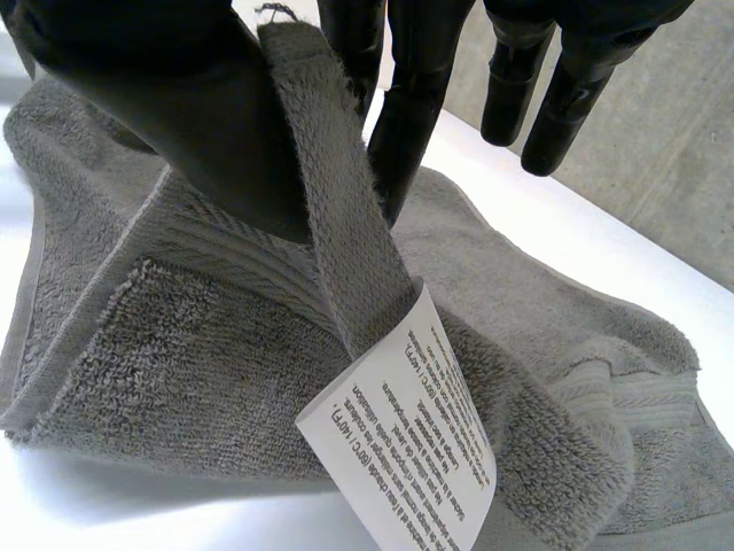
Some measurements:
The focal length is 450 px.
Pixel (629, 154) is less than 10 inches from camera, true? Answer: Nope.
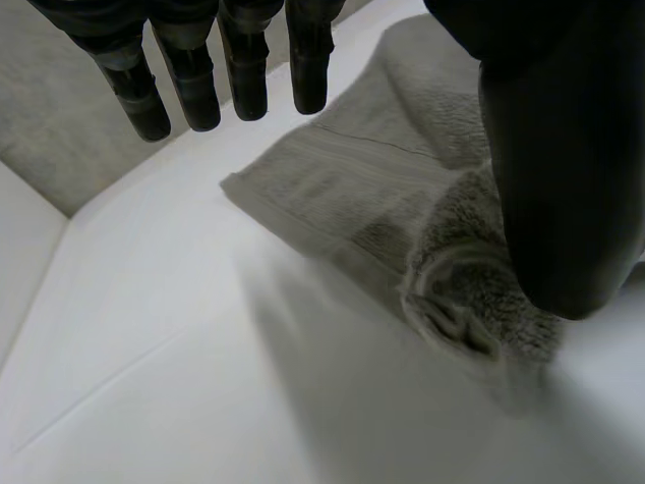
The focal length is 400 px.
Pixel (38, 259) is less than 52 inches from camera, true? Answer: Yep.
